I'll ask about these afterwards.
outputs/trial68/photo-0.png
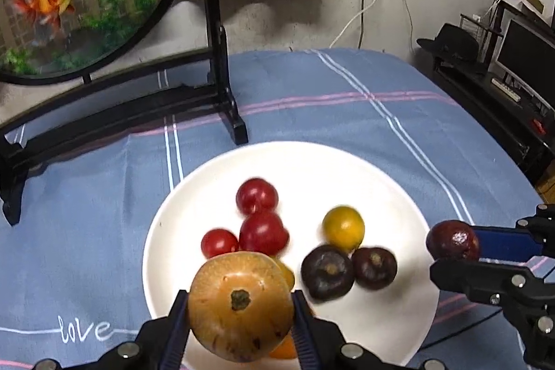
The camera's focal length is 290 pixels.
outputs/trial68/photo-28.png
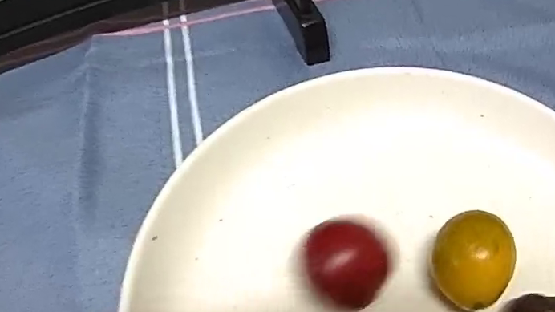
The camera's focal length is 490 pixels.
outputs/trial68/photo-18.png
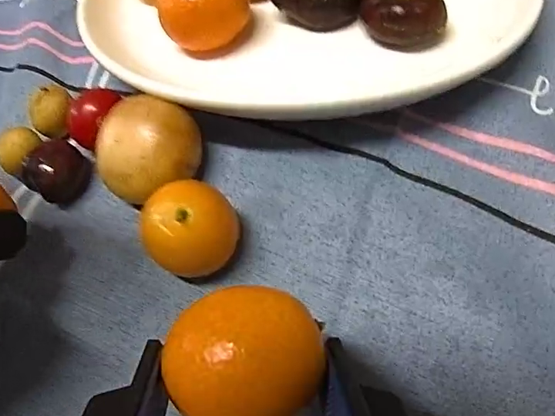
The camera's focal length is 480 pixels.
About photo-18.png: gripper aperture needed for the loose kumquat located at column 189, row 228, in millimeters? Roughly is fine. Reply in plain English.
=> The loose kumquat located at column 189, row 228 measures 36 mm across.
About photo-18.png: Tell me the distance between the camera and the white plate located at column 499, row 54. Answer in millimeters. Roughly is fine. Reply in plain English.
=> From the look of it, the white plate located at column 499, row 54 is 158 mm from the camera.
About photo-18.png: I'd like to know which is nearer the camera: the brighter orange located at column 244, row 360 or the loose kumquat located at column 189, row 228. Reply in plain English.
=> Comparing the brighter orange located at column 244, row 360 with the loose kumquat located at column 189, row 228, the nearer to the camera is the brighter orange.
